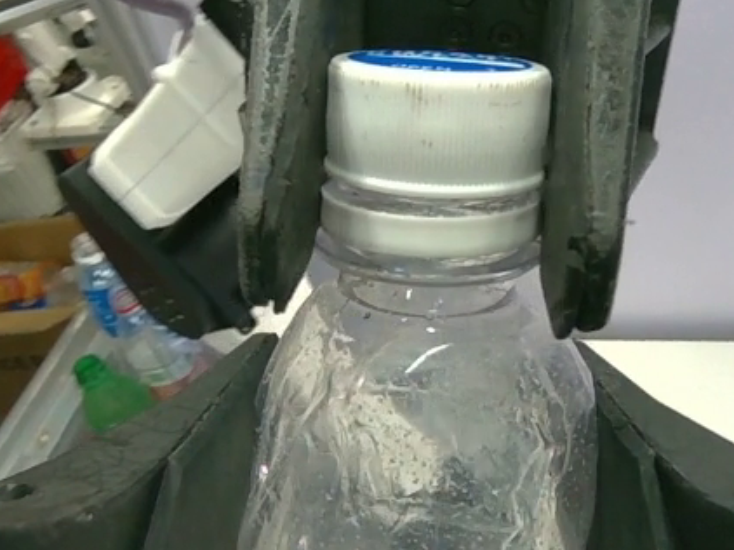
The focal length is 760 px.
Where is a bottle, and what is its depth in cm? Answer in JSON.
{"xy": [423, 469], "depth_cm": 9.6}
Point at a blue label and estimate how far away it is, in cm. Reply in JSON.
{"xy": [423, 61], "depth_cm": 9.7}
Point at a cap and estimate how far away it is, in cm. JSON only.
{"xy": [439, 114], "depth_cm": 9.0}
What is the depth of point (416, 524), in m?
0.10
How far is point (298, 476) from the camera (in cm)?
9.8
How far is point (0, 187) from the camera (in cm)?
240.3
